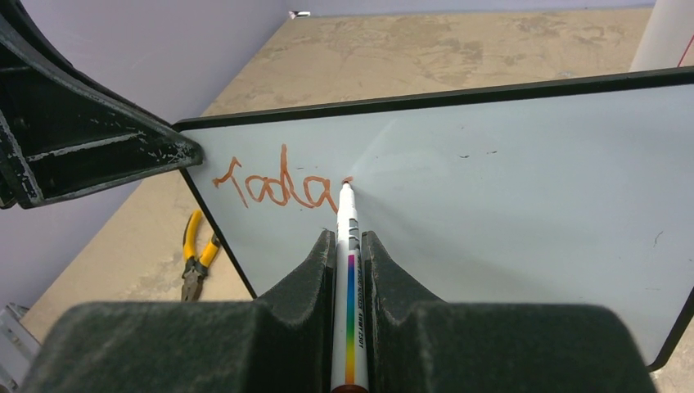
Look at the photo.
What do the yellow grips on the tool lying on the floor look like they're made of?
Plastic or rubber
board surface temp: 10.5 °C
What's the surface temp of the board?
The board's surface temp is 10.5 °C.
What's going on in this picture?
A black gripper is holding a pen against a pale board with a dark edge, partway through handwriting in orange-brown, while another black arm touches the board's corner.
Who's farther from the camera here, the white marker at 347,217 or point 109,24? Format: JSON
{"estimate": "point 109,24"}
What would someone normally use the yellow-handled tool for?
It's normally used for gripping, bending or cutting wire and small parts.
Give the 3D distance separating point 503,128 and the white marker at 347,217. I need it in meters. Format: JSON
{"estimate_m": 0.083}
